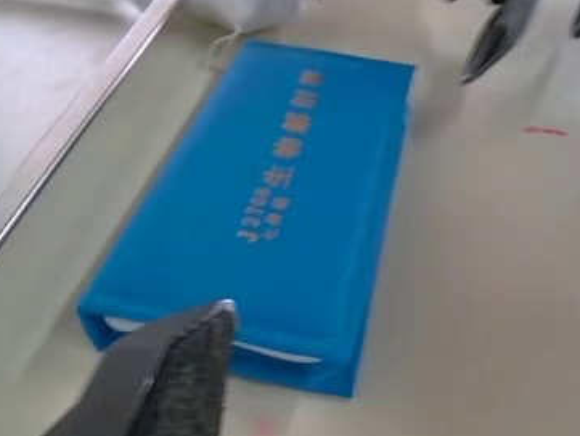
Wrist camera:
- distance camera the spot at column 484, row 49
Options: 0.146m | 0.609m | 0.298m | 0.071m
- 0.298m
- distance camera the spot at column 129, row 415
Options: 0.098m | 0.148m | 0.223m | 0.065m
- 0.065m
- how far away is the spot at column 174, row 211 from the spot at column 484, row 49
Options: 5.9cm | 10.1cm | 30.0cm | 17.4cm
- 17.4cm
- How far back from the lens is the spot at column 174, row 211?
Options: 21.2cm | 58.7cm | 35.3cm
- 21.2cm
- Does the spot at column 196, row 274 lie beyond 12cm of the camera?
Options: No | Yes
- Yes
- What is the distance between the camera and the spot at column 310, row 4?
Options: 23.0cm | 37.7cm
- 37.7cm
